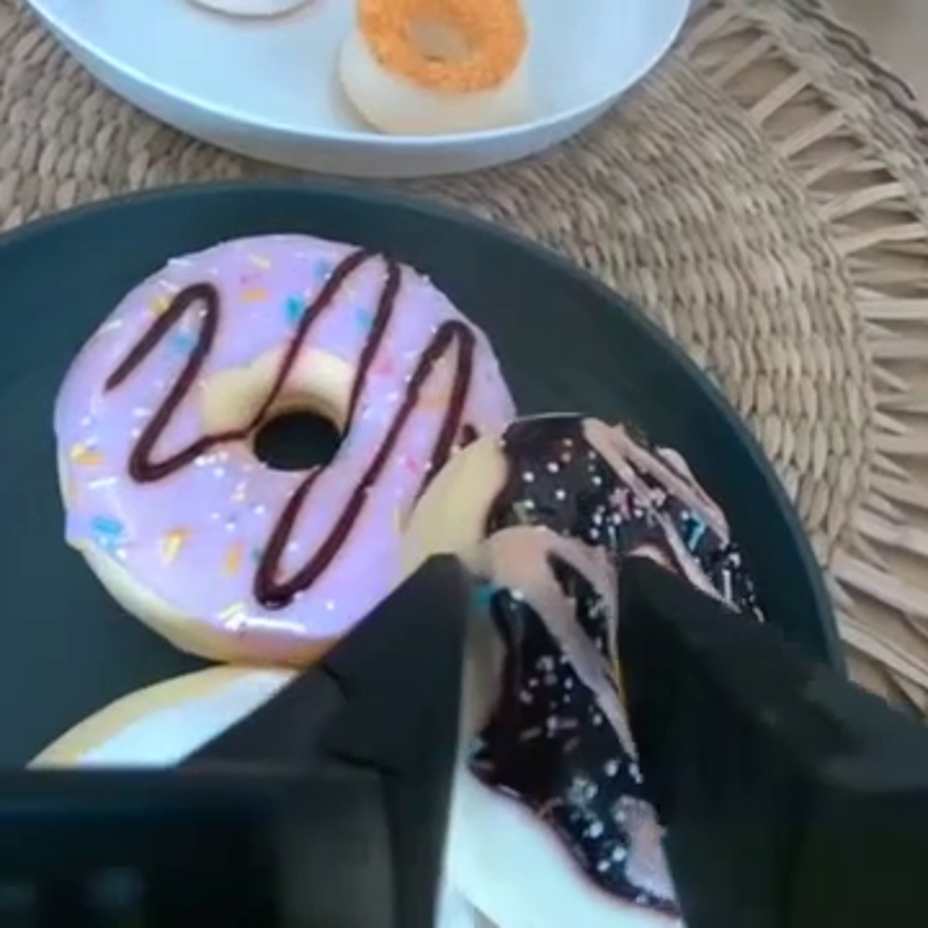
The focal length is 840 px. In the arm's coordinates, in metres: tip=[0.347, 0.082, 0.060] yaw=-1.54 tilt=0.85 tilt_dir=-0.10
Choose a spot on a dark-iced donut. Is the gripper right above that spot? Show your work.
Dark-iced donut: pixel (591, 619)
Spot straight below the gripper: (559, 603)
Gap right in the picture ≈ 0.003 m
Gap up in the picture ≈ -0.002 m
Picture right, in the arm's axes = (cos(yaw), sin(yaw)) = (cos(-1.54), sin(-1.54)) = (0.031, -1.000)
Picture up, in the arm's axes = (-sin(yaw), cos(yaw)) = (1.000, 0.031)
Move = gap right × picture right + gap up × picture up = 0.003 × (0.031, -1.000) + (-0.002) × (1.000, 0.031) = (-0.002, -0.003) m
Target = tip + move = (0.347, 0.082) + (-0.002, -0.003) = (0.345, 0.079) m
Length of the move = √((-0.002)² + (-0.003)²) = 0.004 m
Lined up (within 0.02 m)? 0.004 < 0.02, so yes
